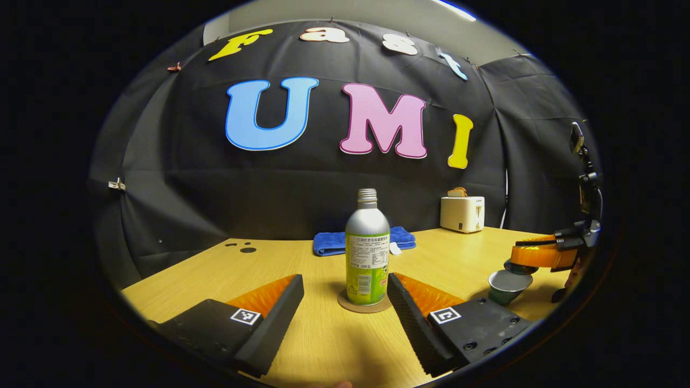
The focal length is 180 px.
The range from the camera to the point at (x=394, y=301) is 11.2 cm.
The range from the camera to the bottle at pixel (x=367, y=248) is 20.5 cm.
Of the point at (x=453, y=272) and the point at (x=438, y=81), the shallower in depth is the point at (x=453, y=272).
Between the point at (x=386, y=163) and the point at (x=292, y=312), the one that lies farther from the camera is the point at (x=386, y=163).
